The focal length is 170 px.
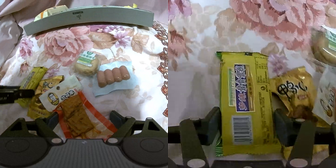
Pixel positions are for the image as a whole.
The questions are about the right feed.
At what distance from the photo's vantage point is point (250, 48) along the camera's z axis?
209 mm

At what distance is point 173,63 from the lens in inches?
6.72

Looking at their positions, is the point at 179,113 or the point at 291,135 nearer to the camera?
the point at 291,135

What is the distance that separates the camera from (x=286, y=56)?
22.0cm

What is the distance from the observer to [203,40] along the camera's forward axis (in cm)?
19.5

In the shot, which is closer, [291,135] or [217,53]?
[291,135]

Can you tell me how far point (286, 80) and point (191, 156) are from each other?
0.483ft

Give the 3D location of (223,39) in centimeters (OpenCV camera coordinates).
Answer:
(-3.4, -5.2, 20.2)

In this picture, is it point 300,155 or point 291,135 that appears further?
point 291,135

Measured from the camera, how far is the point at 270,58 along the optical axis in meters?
0.210

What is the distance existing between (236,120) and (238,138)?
1.4cm

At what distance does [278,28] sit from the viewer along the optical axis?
0.230m

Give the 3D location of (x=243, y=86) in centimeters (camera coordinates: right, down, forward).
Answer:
(-0.8, 0.2, 15.5)

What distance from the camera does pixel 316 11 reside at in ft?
0.763

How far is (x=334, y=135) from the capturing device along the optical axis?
8.0 centimetres

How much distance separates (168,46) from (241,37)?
0.292 feet

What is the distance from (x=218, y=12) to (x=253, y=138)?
159 millimetres

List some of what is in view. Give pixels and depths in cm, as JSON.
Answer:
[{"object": "biscuit pack", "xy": [327, 48], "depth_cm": 21.3}, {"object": "wrapper", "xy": [247, 101], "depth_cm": 14.7}]
